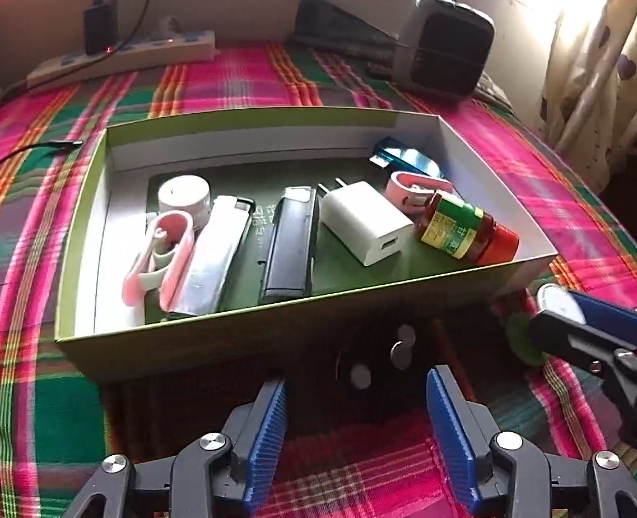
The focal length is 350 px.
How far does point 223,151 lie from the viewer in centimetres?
21.5

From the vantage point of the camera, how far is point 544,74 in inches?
22.51

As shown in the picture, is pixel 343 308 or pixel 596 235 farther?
pixel 596 235

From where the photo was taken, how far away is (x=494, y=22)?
47.9 cm

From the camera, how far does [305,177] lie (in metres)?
0.218

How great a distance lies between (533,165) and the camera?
0.329 metres

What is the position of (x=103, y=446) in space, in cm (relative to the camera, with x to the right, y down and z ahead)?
(-8.6, 6.9, 10.0)

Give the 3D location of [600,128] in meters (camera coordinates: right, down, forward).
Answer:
(0.513, -0.262, 0.451)

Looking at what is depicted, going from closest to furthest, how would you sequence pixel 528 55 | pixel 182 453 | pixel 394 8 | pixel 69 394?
pixel 182 453 → pixel 69 394 → pixel 394 8 → pixel 528 55

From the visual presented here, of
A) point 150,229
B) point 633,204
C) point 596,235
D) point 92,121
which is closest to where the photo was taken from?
point 150,229

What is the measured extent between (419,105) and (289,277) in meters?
0.323

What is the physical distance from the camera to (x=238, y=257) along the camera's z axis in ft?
0.546

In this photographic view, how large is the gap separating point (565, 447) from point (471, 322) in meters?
0.087

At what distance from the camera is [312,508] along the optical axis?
100 millimetres

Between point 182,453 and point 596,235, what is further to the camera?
point 596,235

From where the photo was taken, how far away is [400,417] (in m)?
0.128

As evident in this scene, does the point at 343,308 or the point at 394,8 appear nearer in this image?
the point at 343,308

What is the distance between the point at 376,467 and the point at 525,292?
0.145m

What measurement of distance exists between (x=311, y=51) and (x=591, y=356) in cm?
50.0

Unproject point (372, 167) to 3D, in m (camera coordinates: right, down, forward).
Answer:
(0.037, -0.066, 0.239)

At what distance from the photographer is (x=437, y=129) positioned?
9.82 inches

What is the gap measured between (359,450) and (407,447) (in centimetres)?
2.0

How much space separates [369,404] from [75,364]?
0.111m
